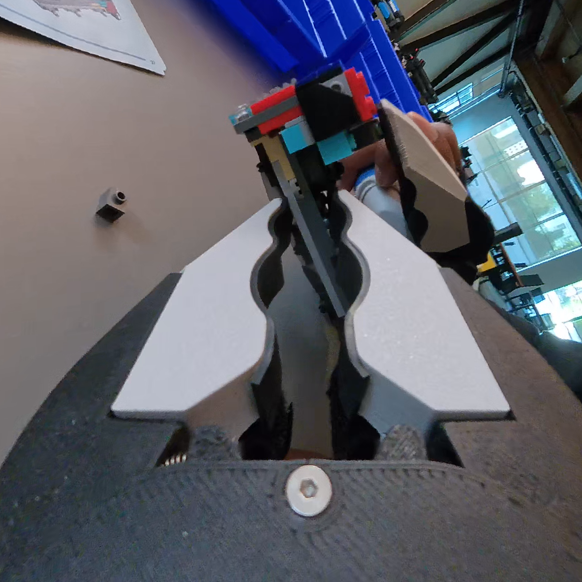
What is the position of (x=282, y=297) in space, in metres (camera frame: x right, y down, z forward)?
(-0.004, 0.001, 0.241)

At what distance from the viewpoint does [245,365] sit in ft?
0.24

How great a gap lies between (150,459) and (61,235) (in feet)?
0.35

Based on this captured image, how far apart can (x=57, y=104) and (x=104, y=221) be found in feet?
0.18

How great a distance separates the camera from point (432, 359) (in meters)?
0.07

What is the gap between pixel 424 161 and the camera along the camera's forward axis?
0.471ft

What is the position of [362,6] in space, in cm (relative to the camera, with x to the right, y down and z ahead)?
(13.0, -50.4, 59.4)

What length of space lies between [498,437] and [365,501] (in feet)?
0.08

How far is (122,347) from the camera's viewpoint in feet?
0.26

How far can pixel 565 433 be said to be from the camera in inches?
2.47

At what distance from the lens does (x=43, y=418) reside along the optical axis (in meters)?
0.07

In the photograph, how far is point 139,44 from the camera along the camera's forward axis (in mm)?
213

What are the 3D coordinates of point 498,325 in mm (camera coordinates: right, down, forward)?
(44, 6, 79)

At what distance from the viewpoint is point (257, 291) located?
0.09m

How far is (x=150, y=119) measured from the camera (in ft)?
0.65
